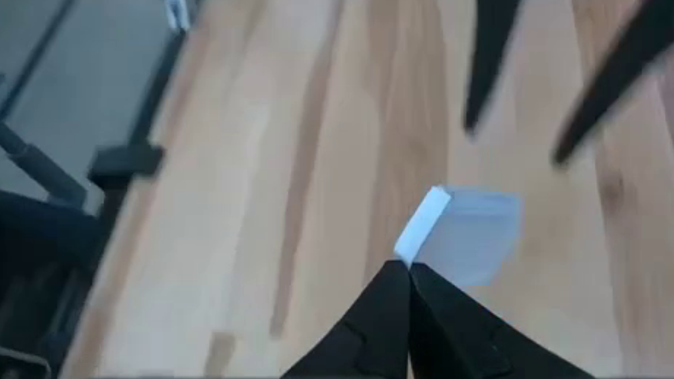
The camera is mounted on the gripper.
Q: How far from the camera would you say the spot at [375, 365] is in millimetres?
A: 61
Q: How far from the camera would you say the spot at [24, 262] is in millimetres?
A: 336
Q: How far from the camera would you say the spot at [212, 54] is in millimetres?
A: 417
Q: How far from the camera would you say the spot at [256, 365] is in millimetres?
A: 265
